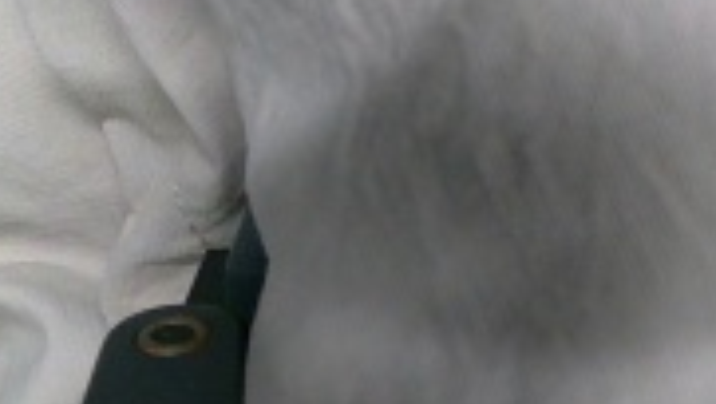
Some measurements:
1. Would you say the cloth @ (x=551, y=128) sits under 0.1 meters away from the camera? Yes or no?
Yes
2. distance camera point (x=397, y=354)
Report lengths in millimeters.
It's 62 millimeters away.
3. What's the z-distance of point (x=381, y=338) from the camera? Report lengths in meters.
Somewhere near 0.06 meters.
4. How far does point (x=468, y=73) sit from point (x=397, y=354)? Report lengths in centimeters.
About 2 centimeters, straight-line.
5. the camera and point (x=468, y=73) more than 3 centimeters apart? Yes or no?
Yes
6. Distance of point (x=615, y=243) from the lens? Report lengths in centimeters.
Approximately 6 centimeters.
